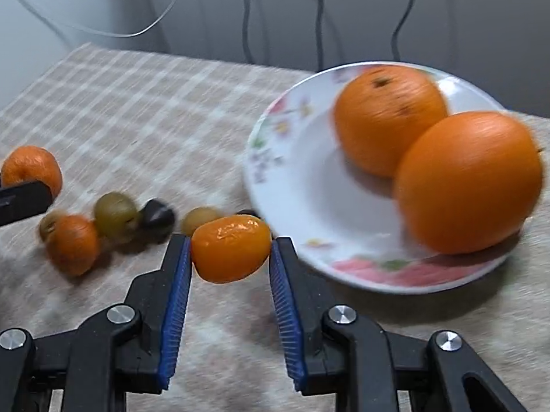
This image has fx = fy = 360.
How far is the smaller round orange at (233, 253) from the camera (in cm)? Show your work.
Real size ~ 2.2 cm
Edges: (222, 217), (241, 279)
Size in pixels = sqrt((241 - 222)**2 + (279 - 217)**2) = 65 px
Distance = focal length * real size / size in pixels = 360 * 2.2 / 65 = 12.2 cm
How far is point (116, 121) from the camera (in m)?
0.33
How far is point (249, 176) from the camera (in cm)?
19.8
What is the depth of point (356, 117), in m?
0.19
